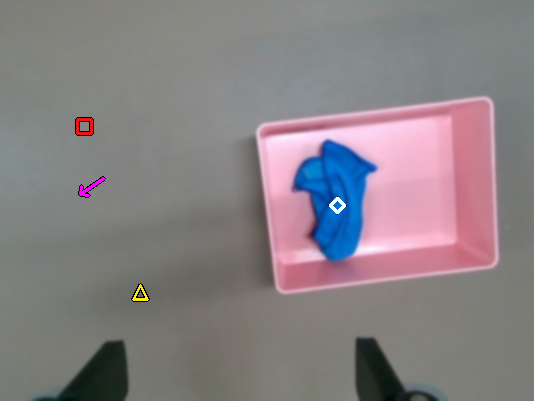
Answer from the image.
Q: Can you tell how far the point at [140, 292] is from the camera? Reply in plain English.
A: 65.5 centimetres, roughly.
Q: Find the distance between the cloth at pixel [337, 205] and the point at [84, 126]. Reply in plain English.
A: Close to 41.8 centimetres.
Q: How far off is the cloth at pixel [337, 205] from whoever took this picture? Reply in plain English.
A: Looks like 60.2 centimetres.
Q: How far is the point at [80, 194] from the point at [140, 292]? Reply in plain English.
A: Approximately 19.1 centimetres.
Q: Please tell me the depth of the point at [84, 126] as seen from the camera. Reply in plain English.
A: About 61.4 centimetres from the camera.
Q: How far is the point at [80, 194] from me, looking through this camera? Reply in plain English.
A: Its depth is about 63.0 centimetres.
